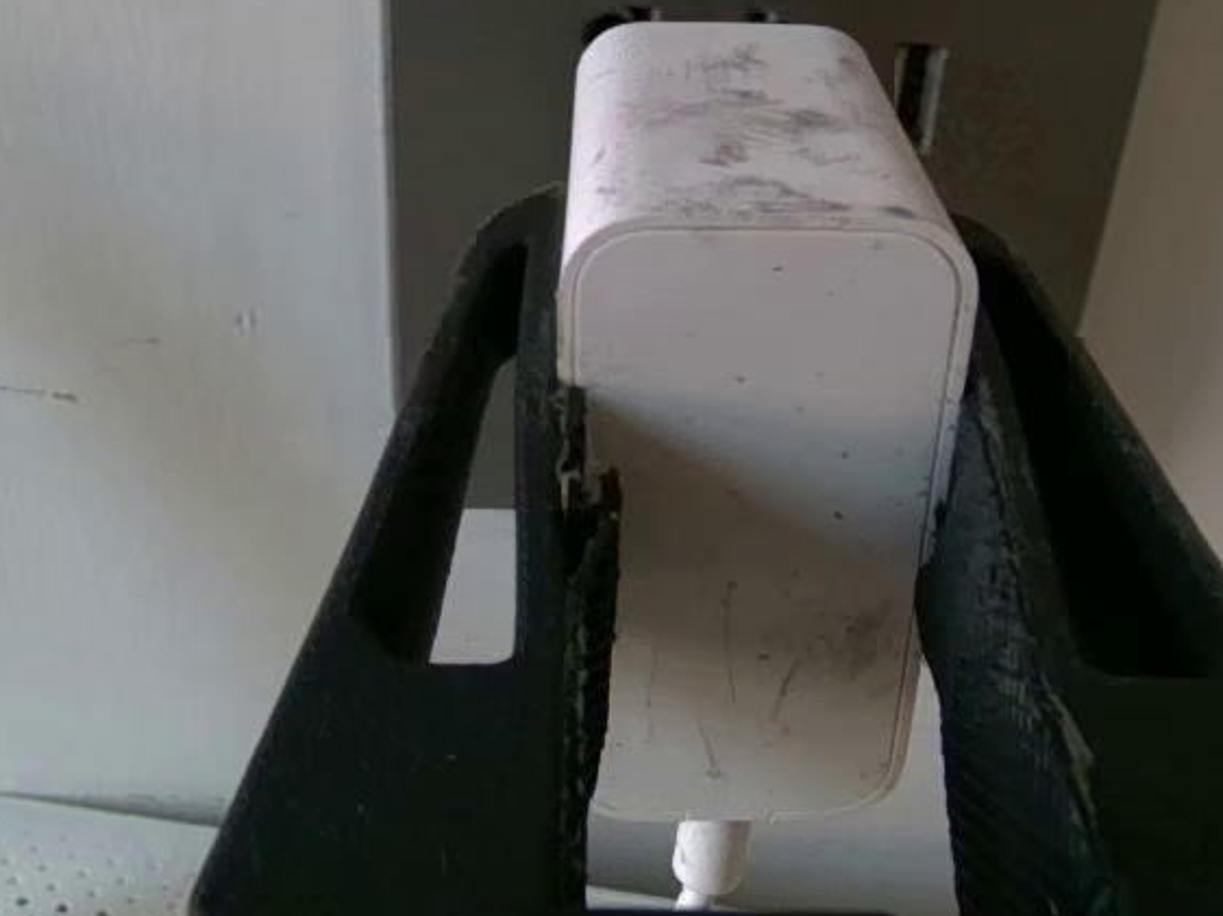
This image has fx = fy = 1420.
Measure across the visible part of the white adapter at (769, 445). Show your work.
Real size ≈ 7.1 cm
Endpoints: (769, 25), (769, 821)
Size in the image = 821 - 25 = 796 px
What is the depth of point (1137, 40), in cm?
16.8
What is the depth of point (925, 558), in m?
0.11
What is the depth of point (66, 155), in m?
0.18
